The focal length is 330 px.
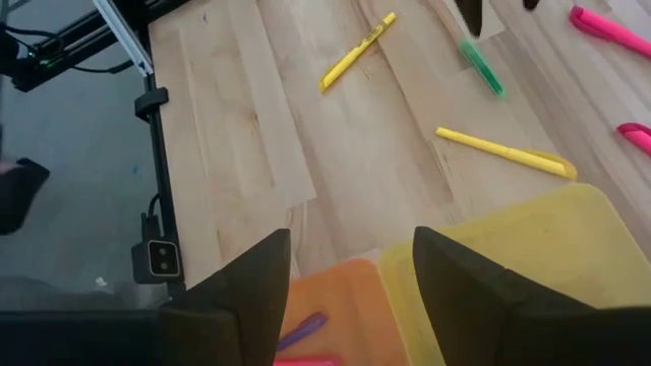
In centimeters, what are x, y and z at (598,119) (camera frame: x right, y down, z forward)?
(27.6, -6.6, 32.7)

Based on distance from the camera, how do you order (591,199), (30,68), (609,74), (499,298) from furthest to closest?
1. (30,68)
2. (609,74)
3. (591,199)
4. (499,298)

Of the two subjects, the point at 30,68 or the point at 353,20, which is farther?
the point at 30,68

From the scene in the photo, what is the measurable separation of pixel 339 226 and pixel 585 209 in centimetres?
22.7

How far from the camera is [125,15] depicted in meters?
0.530

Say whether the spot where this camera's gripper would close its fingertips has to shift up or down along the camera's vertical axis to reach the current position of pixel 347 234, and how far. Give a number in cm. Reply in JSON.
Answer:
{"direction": "down", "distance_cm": 3.6}

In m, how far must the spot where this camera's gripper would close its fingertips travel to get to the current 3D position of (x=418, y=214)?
0.260

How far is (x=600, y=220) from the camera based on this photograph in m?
0.264

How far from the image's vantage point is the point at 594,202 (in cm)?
26.1

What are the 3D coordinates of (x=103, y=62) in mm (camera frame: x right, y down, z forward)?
(-396, -222, 591)

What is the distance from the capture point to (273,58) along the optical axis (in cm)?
46.7

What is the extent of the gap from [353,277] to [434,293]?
0.272 m

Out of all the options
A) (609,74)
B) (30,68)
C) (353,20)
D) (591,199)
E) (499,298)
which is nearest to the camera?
(499,298)

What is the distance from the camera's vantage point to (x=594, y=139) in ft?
1.059

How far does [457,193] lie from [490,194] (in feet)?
0.106

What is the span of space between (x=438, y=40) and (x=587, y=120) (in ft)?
0.597

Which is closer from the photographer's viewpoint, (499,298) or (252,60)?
(499,298)

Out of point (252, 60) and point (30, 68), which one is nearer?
point (252, 60)

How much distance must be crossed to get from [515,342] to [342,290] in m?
0.304

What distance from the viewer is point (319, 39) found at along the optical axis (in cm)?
45.2

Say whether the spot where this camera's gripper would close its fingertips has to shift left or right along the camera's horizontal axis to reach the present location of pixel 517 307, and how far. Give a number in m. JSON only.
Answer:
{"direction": "right", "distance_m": 0.025}

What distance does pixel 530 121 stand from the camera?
0.344 m

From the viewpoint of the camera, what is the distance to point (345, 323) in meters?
0.341

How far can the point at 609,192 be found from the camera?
12.09 inches

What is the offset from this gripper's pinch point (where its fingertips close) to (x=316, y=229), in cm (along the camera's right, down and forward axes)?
(-1.7, 3.2, 27.1)

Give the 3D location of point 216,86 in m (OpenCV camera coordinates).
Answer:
(-0.156, -0.145, 0.483)

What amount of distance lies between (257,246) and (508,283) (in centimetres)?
6.0
